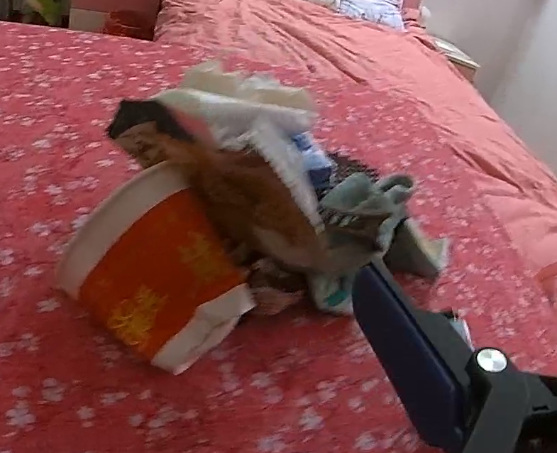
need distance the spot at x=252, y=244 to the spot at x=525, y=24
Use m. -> 3.254 m
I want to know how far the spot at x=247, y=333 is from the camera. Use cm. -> 22.8 cm
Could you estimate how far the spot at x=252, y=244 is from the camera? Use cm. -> 21.2 cm
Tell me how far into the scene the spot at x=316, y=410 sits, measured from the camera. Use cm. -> 20.8 cm
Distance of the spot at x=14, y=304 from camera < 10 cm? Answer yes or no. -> no
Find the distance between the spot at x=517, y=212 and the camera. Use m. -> 1.003 m
